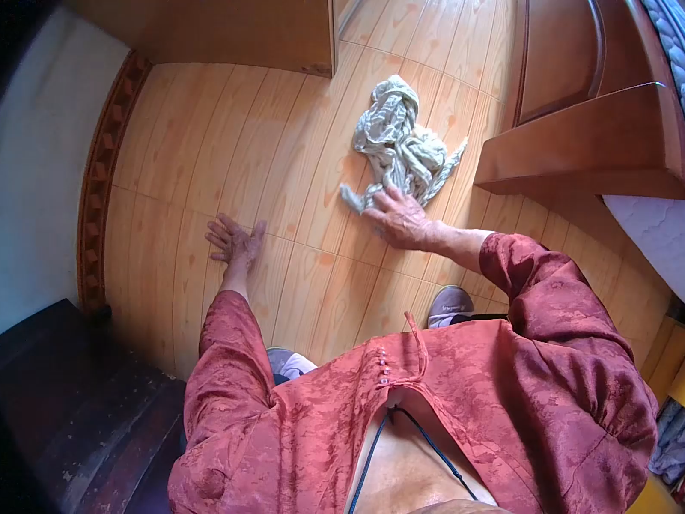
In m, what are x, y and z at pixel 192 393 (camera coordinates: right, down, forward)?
(-0.175, 0.153, 0.234)

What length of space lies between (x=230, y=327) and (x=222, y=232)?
0.953 feet

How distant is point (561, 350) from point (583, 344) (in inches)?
1.59

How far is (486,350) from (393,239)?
10.65 inches

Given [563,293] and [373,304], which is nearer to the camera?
[563,293]

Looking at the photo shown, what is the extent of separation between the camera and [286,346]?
2.024 ft

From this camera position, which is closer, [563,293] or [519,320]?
[563,293]

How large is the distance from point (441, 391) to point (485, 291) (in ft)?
1.486

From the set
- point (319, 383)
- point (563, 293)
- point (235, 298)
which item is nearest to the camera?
point (563, 293)

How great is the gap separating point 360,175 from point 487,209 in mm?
316

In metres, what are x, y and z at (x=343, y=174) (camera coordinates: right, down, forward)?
(-0.001, -0.176, 0.544)

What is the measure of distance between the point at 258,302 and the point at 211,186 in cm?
29.9

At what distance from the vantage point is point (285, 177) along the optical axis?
0.550 metres

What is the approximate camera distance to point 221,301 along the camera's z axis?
1.271 ft

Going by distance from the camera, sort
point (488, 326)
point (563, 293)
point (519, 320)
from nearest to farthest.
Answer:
point (563, 293) → point (519, 320) → point (488, 326)

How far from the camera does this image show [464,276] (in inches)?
22.95

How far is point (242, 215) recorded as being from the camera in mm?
565

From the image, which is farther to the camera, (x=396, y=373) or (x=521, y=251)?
(x=521, y=251)

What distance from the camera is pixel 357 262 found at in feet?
1.899

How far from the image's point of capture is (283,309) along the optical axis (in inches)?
23.67

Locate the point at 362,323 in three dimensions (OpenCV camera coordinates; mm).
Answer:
(46, 155, 605)

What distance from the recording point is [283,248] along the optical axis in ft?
1.889

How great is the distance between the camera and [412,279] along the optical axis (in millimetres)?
582
